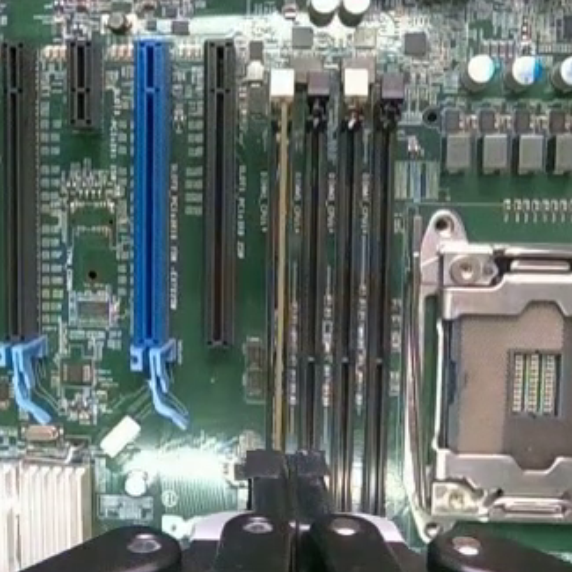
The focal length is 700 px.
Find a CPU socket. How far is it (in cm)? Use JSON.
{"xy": [550, 331], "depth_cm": 20.5}
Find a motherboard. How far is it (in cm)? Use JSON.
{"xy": [264, 185], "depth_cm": 21.0}
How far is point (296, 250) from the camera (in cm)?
21.0
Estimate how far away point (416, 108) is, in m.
0.206
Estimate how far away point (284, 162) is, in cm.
19.0
